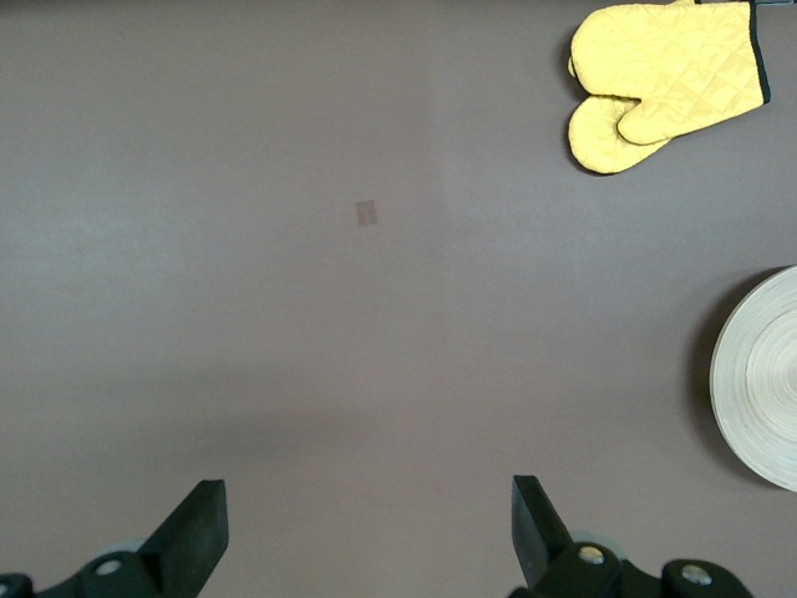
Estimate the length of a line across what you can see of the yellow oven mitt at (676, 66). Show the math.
True size ≈ 21.8 cm
Edge pixels: (582, 83), (759, 52)
Size in pixels = √((759 - 582)² + (83 - 52)²) = 180 px
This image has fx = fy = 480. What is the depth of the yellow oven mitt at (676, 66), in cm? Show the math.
Distance from the camera = focal length · true size / size in pixels = 480 · 21.8 / 180 = 58.1 cm
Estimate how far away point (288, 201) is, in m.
0.608
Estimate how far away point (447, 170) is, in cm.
60.9
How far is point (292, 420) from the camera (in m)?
0.624
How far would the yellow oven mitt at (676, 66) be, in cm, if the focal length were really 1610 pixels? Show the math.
Distance from the camera = focal length · true size / size in pixels = 1610 · 21.8 / 180 = 195.0 cm
